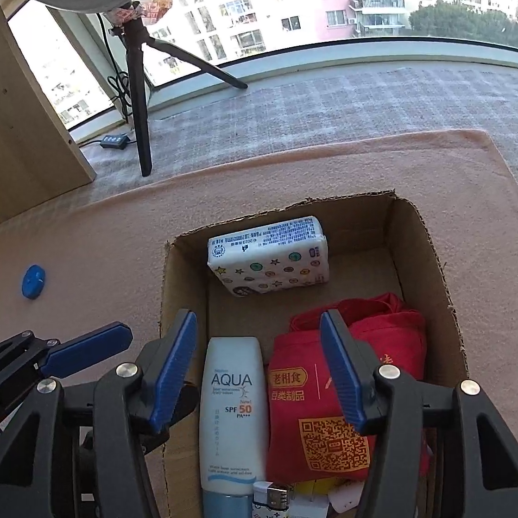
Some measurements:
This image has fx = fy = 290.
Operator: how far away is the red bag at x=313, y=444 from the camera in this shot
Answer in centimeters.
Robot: Estimated at 12.4cm.
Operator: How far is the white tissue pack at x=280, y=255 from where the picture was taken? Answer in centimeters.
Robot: It's 17.6cm away.
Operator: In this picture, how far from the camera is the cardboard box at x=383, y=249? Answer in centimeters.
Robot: 21.1cm or so.
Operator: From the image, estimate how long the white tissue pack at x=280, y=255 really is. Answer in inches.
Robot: Roughly 2.9in at its longest.
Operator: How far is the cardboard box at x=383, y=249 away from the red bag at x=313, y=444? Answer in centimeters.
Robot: Around 15.1cm, point to point.
